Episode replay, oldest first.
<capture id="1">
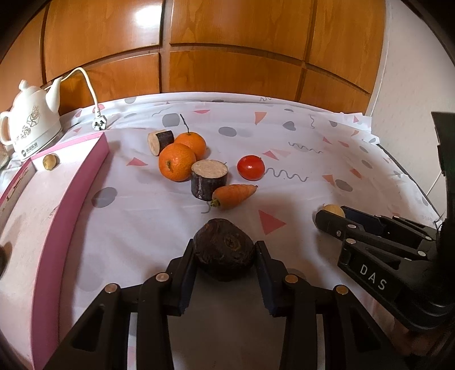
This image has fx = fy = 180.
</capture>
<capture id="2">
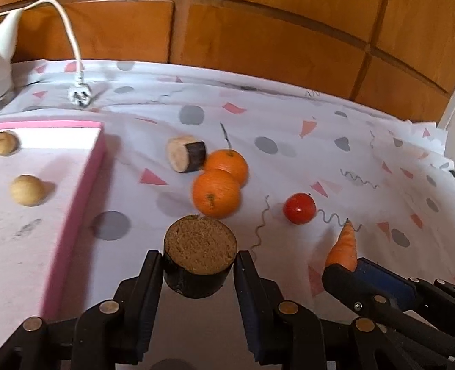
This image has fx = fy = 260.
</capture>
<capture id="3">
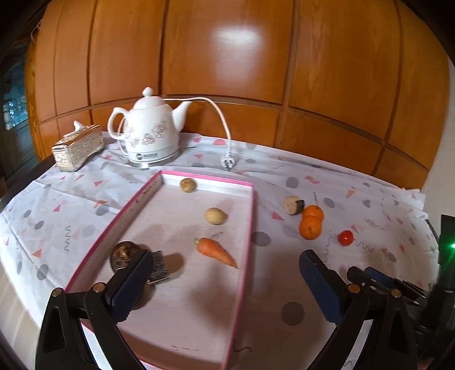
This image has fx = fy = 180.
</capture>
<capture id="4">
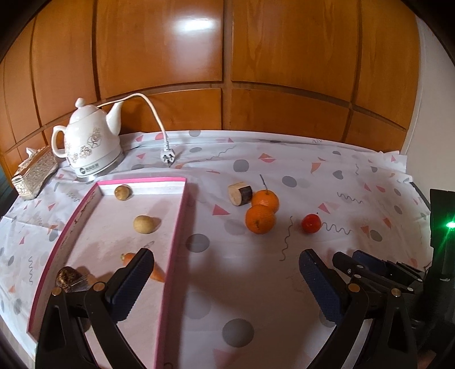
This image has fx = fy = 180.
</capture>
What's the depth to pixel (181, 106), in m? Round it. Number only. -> 0.41
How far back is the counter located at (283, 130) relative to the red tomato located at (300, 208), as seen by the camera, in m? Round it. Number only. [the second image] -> 0.12
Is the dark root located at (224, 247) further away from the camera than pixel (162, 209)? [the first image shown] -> No
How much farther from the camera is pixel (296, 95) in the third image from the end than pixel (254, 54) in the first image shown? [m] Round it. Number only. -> 0.14
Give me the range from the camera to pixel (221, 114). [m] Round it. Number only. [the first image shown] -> 0.29
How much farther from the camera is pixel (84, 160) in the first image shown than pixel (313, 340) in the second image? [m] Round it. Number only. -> 0.07
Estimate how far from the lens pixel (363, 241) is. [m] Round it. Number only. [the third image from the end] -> 0.24
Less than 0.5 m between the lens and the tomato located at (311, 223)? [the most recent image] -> Yes
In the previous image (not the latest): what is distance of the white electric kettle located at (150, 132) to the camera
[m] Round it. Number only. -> 0.35
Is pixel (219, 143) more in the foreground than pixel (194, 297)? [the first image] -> No
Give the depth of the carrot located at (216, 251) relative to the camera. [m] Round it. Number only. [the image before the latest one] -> 0.21
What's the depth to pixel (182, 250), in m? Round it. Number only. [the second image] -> 0.11
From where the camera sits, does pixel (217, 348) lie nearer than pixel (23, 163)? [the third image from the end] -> Yes
